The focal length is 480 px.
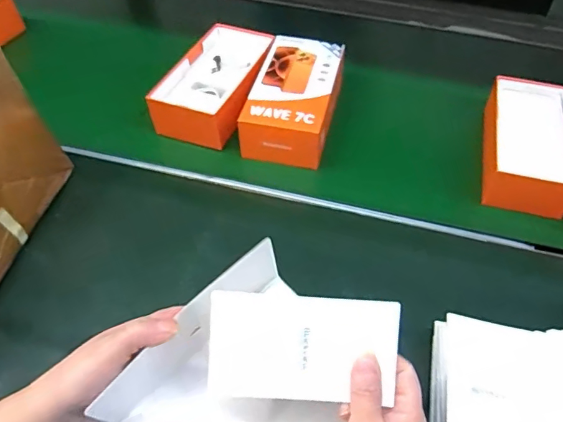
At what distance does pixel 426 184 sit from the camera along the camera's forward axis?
0.623m

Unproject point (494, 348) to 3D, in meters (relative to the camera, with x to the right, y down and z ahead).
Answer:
(0.167, 0.108, 0.359)

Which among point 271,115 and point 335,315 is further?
point 271,115

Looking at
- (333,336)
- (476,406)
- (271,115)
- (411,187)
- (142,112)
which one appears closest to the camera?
(333,336)

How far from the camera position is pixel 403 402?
0.288 m

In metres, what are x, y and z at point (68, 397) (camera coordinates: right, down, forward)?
(-0.133, 0.118, 0.311)

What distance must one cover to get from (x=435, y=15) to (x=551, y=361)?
62.2 cm

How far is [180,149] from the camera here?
761 mm

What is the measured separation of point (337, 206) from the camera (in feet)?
1.701

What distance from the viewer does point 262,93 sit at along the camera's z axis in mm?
565

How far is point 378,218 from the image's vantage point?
504 millimetres

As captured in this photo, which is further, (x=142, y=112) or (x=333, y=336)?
(x=142, y=112)

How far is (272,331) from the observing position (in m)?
0.309

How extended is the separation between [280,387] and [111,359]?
0.110m

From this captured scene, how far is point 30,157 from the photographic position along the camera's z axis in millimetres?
497

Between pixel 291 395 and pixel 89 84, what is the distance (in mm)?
637

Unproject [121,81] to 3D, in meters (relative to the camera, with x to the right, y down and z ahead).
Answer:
(-0.245, -0.198, 0.774)

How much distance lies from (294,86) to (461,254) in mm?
272

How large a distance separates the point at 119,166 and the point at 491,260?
416 mm

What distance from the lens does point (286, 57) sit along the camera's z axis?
0.611 meters

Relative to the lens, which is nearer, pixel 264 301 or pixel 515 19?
pixel 264 301

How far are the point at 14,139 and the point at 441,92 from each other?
1.686ft

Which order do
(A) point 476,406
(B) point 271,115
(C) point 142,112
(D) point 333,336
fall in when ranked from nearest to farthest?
(D) point 333,336 < (A) point 476,406 < (B) point 271,115 < (C) point 142,112
